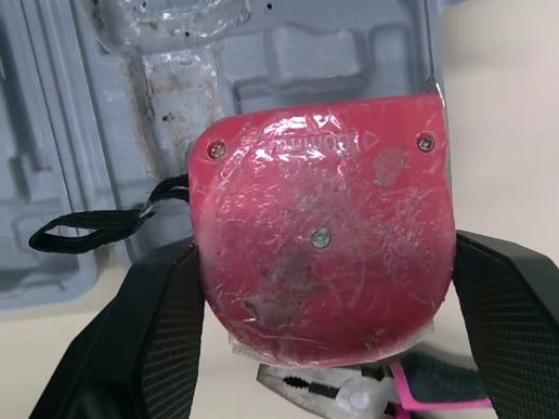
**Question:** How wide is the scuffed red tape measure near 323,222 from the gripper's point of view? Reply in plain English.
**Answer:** Somewhere near 5.5 cm.

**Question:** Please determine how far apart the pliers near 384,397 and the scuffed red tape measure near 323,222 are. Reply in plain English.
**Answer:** approx 11.1 cm

